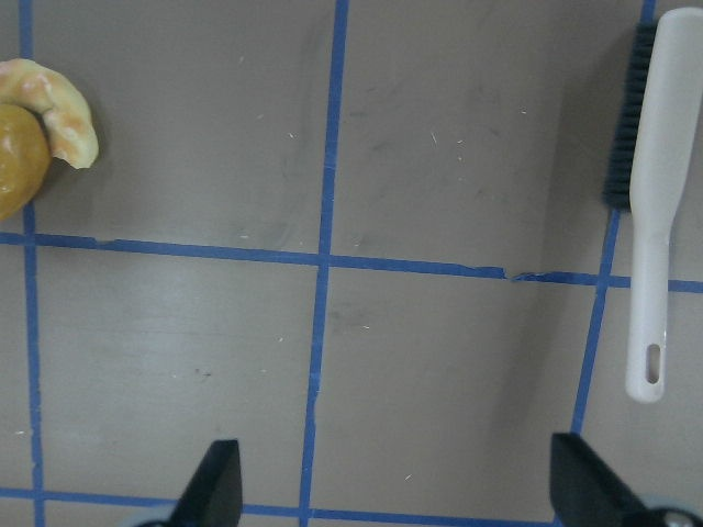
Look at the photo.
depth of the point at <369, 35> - 39.4 cm.
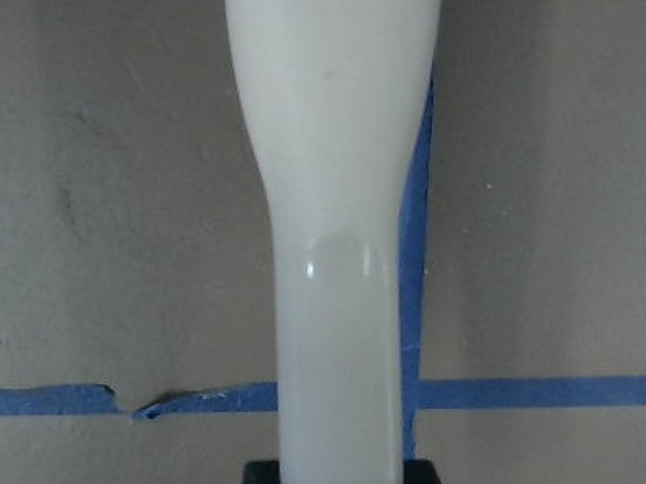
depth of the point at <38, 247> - 20.3 cm.
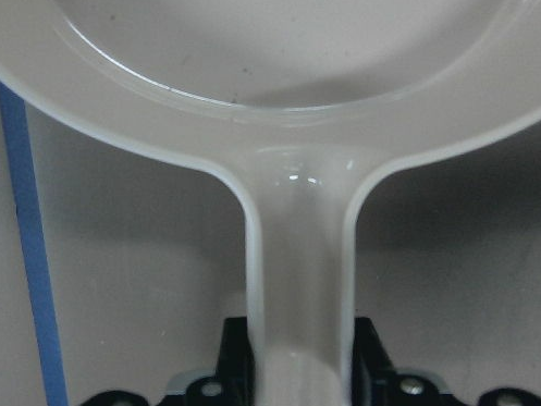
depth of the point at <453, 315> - 22.5 cm.
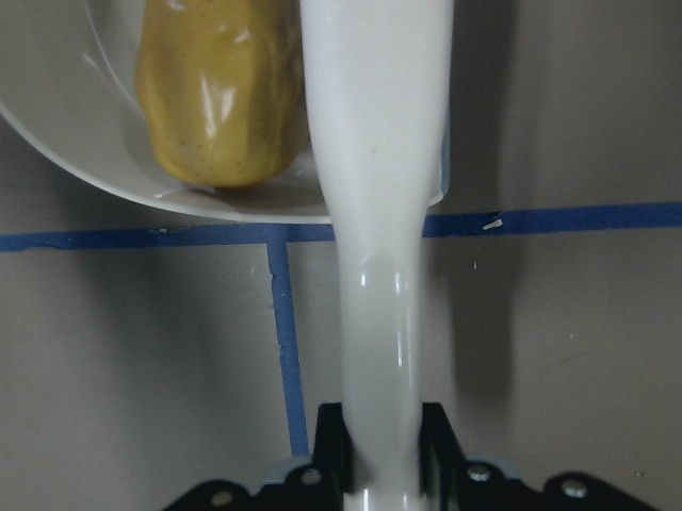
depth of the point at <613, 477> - 22.8 cm.
